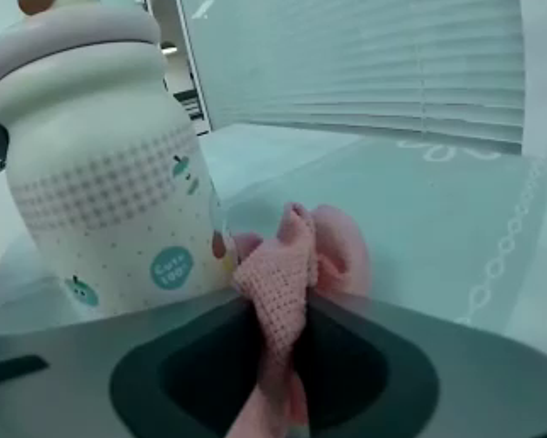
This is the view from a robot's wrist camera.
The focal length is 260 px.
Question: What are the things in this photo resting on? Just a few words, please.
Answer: A pale blue-green covered tabletop

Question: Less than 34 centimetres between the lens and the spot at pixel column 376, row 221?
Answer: Yep.

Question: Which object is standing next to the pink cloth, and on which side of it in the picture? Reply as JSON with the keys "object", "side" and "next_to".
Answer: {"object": "white decorated cup or bottle", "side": "left", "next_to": "pink cloth"}

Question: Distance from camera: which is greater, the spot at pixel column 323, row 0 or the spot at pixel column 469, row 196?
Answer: The spot at pixel column 323, row 0.

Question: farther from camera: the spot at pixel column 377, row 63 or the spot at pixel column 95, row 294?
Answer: The spot at pixel column 377, row 63.

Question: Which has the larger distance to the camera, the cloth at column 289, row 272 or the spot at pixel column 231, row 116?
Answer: The spot at pixel column 231, row 116.

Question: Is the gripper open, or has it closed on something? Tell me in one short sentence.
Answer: The gripper is closed on a pink cloth.

